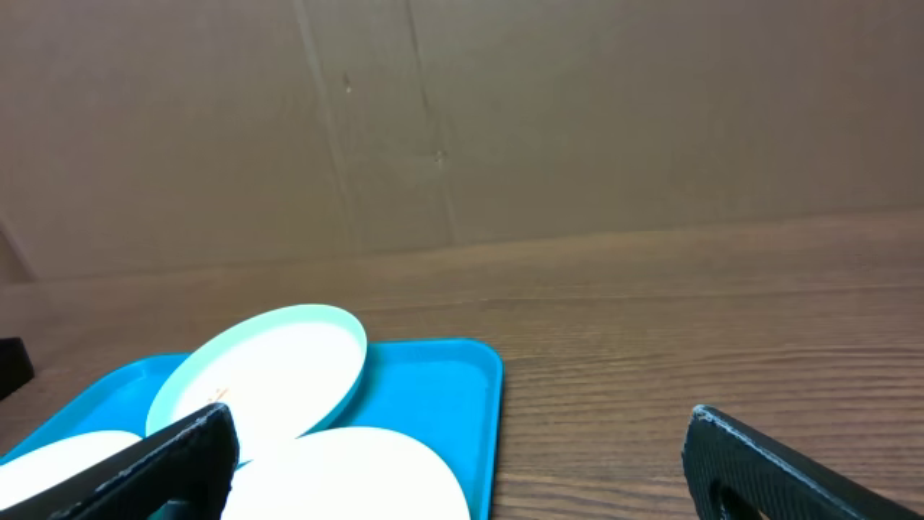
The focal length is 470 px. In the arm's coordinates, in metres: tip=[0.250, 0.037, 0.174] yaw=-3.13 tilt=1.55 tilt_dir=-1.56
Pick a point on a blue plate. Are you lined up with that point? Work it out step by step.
Blue plate: pixel (267, 367)
Where the gripper would land, going straight down: below the image
Gap right in the image ≈ -0.218 m
Gap up in the image ≈ 0.286 m
Image right, in the arm's axes = (cos(yaw), sin(yaw)) = (cos(-3.13), sin(-3.13)) = (-1.000, -0.012)
Image up, in the arm's axes = (-sin(yaw), cos(yaw)) = (0.012, -1.000)
Move = gap right × image right + gap up × image up = -0.218 × (-1.000, -0.012) + 0.286 × (0.012, -1.000) = (0.221, -0.283) m
Goal = tip + move = (0.250, 0.037) + (0.221, -0.283) = (0.471, -0.246) m
Distance to move = √(0.221² + (-0.283)²) = 0.359 m
Lined up (within 0.02 m)? 0.359 ≥ 0.02, so no
